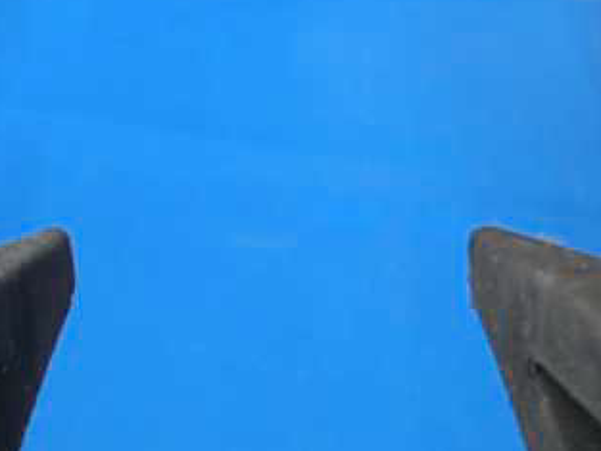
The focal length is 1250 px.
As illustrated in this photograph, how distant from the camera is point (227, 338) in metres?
0.504

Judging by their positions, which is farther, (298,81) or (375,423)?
(298,81)

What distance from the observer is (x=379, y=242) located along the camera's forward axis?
56.3cm

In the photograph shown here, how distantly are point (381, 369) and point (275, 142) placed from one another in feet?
0.466

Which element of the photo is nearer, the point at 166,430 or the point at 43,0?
the point at 166,430

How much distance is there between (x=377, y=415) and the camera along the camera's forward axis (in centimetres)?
49.1

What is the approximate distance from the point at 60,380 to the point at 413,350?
14.6 centimetres

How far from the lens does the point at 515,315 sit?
14.0cm

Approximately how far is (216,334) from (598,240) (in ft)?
0.647

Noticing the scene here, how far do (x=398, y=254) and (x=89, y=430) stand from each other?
0.560 feet

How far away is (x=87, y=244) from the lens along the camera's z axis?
0.524 metres

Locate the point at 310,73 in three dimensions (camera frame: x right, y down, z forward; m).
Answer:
(0.005, -0.079, 0.645)

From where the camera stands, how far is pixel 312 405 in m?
0.488

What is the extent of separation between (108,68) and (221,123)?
6.5 centimetres

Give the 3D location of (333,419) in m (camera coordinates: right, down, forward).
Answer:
(0.013, 0.075, 0.486)

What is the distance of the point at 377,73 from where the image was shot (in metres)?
0.654

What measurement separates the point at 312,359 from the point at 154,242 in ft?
0.285

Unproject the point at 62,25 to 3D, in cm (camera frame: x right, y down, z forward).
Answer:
(-12.1, -10.2, 63.4)

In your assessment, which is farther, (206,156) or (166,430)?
(206,156)

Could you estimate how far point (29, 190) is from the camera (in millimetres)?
540

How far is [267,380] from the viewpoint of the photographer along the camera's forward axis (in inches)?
19.40
